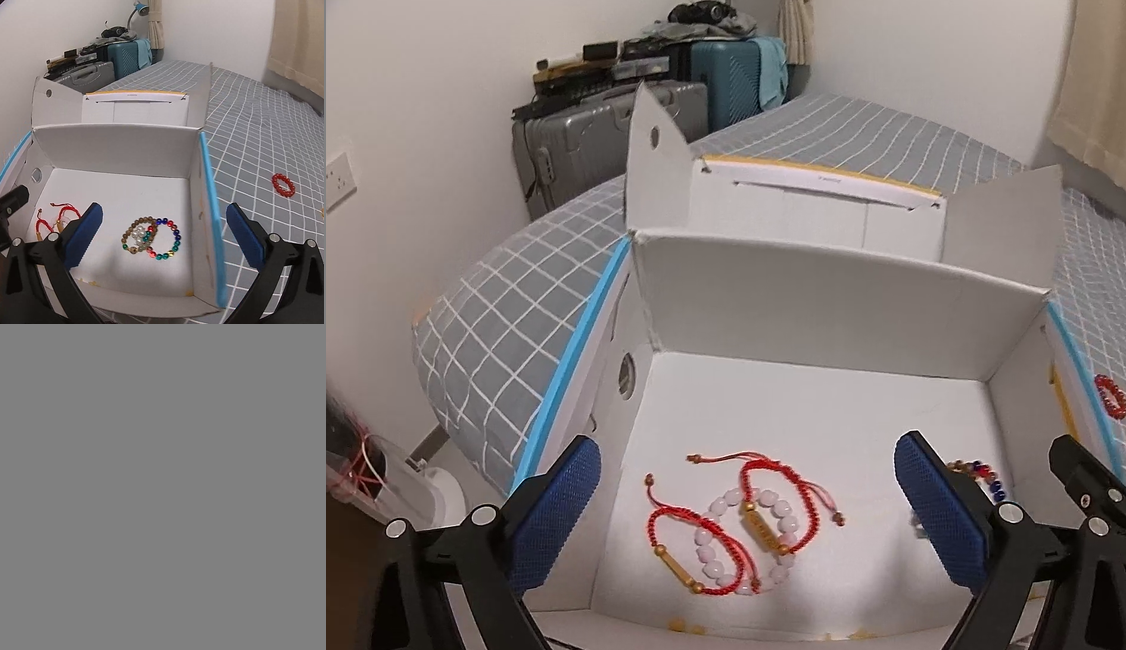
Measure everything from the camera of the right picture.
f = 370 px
The nearer to the camera, of point (796, 199) and point (916, 360), is point (916, 360).
The distance from the open white cardboard box near (808, 318) to point (455, 448) is 1.062 m.
From the viewpoint, point (475, 133) is farther than point (644, 442) by approximately 0.328 m.
Of the open white cardboard box near (808, 318) and point (611, 572), the shallower in depth is point (611, 572).
Point (1014, 213) lies at roughly 0.269 m from the camera.
Measured from the camera, point (455, 448) is 0.801 m away.
Straight-line distance, point (475, 133) to point (796, 199): 0.719 m.
